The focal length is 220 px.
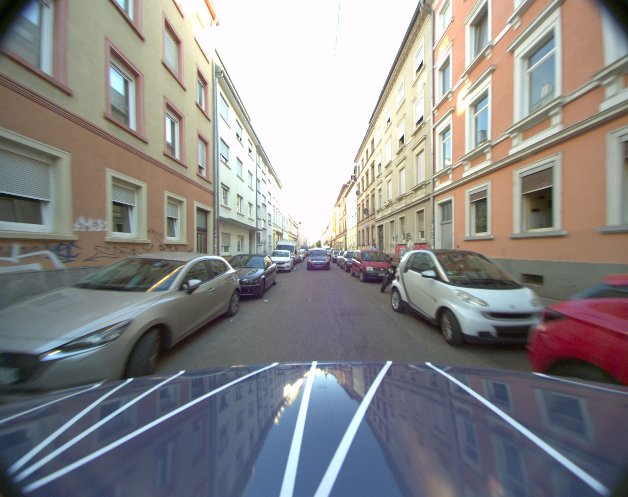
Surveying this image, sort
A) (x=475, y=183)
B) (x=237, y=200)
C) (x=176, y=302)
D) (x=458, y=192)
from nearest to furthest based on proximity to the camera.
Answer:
(x=176, y=302) → (x=475, y=183) → (x=458, y=192) → (x=237, y=200)

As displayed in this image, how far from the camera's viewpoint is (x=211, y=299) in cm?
413

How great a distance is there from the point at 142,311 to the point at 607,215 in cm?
877

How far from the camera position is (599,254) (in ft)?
15.9

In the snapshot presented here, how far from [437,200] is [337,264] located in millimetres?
12684

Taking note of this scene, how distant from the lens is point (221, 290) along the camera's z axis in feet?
14.9

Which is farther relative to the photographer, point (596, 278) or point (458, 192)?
point (458, 192)

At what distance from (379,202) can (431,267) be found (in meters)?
18.7

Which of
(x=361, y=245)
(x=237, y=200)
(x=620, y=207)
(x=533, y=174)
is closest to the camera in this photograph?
(x=620, y=207)

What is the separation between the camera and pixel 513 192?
6915mm

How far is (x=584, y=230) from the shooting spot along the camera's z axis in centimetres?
512

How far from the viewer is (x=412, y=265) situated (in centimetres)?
487

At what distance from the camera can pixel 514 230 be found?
22.6ft

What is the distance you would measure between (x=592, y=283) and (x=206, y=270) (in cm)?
827

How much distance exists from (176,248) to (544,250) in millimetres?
12219

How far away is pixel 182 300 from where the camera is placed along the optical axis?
3.26 metres

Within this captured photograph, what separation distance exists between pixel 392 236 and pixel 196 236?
14469mm

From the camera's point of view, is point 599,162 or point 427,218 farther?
point 427,218

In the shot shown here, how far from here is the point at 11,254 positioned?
13.4ft

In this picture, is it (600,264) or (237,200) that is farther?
(237,200)

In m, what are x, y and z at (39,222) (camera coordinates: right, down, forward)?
(-5.94, -0.62, 4.75)

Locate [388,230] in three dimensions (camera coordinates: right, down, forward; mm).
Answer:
(6275, -1737, 18803)

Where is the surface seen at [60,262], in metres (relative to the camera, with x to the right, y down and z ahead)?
(-5.63, 0.25, 4.87)
